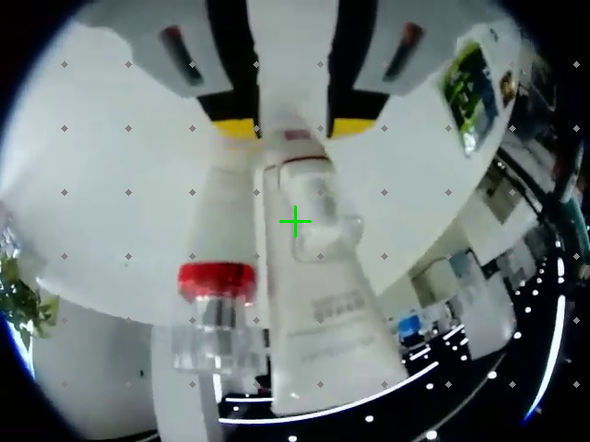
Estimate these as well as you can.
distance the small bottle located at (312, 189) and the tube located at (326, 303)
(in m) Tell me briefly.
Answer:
roughly 0.048 m
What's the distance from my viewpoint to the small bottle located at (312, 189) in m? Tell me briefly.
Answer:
It's roughly 0.078 m from the lens.
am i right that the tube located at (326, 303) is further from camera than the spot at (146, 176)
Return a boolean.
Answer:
False
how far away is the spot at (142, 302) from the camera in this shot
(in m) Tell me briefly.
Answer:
Roughly 0.399 m.
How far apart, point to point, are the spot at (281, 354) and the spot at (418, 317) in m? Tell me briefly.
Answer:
It's about 3.038 m.
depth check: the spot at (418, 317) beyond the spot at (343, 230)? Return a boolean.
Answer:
True
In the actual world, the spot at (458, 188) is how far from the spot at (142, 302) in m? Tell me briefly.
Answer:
Roughly 0.811 m.
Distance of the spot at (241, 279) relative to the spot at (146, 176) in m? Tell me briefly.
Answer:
Around 0.163 m, point to point.
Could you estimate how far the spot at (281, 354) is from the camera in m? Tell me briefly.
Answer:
Maybe 0.067 m.
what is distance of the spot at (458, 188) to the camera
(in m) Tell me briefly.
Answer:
Depth: 0.250 m.
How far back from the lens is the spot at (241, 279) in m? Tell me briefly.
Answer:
Somewhere near 0.079 m.
